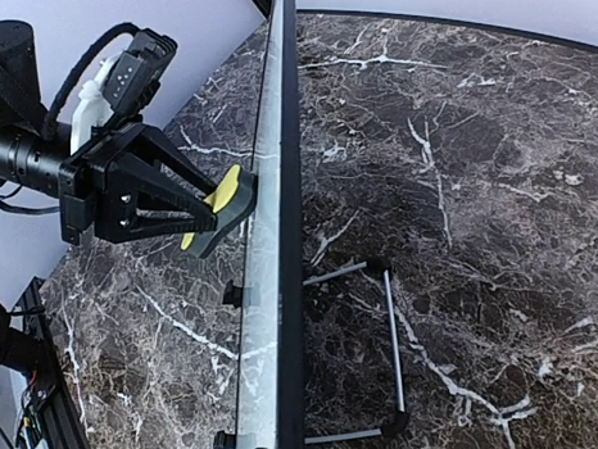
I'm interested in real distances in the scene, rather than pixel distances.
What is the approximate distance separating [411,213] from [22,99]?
1.099 ft

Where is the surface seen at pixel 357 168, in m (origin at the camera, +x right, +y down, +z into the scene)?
(0.062, -0.059, 0.462)

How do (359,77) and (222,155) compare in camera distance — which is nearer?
(359,77)

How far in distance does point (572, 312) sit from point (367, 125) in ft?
0.997

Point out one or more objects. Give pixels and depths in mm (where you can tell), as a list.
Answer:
- wire stand (395,350)
- whiteboard (286,190): 121 mm

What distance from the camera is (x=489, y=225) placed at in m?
0.350

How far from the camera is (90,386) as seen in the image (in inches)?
19.59

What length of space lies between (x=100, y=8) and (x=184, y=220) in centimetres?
58.7

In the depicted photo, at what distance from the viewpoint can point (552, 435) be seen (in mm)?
239

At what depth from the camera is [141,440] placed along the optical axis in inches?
16.18

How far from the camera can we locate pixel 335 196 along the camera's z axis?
0.457m

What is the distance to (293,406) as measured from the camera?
8.6 cm

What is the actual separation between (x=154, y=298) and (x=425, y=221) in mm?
338

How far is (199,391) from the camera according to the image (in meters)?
0.410

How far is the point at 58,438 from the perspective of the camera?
47.9 centimetres

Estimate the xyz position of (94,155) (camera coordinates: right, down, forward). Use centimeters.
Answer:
(-13.0, -4.5, 25.8)

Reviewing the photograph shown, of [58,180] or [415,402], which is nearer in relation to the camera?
[58,180]

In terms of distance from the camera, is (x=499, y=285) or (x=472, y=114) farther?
(x=472, y=114)
